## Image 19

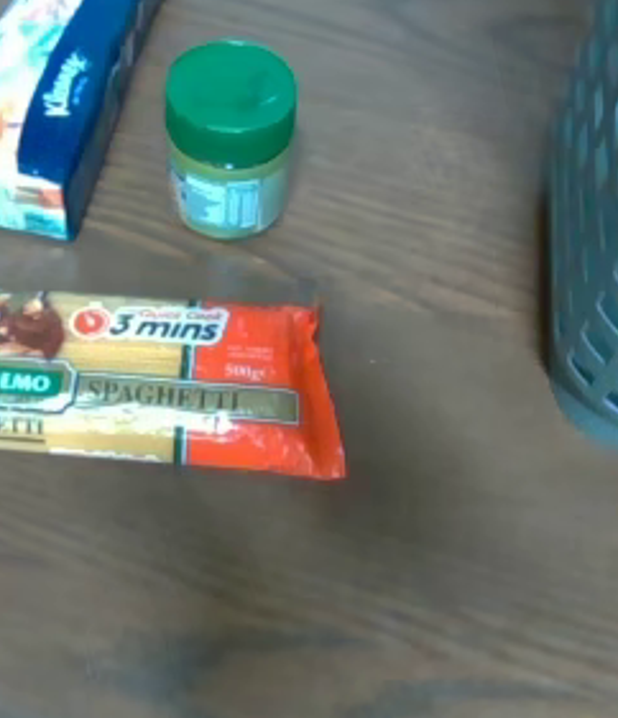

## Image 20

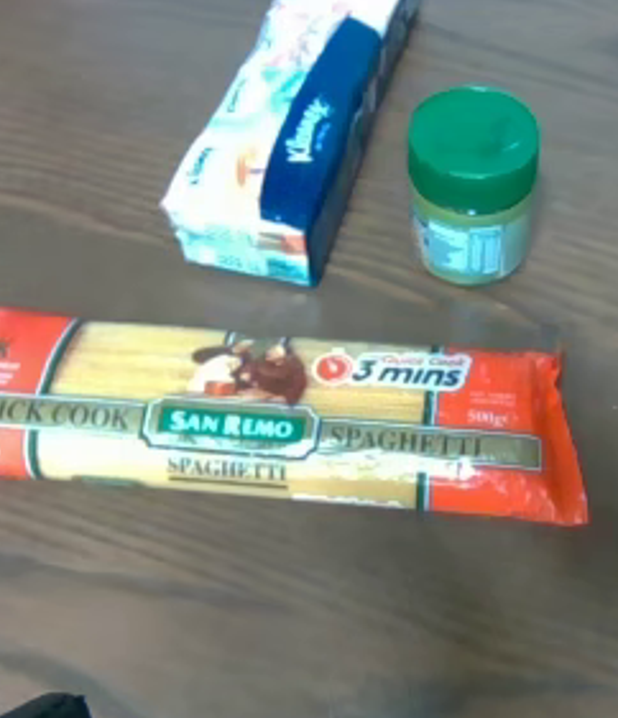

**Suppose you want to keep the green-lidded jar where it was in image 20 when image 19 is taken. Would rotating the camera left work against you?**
no

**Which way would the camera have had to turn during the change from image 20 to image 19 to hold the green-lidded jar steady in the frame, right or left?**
left

